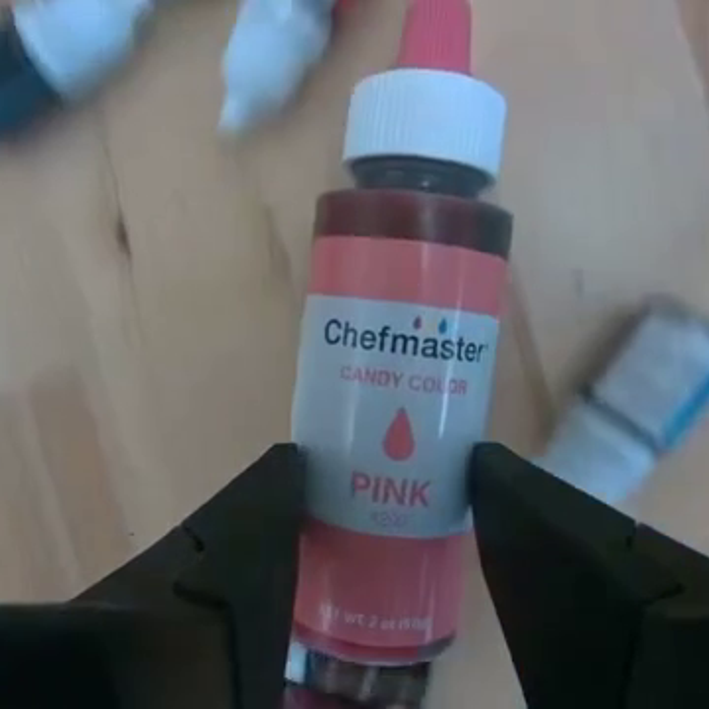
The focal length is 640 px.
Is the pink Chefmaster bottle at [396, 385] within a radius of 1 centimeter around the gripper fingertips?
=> nope
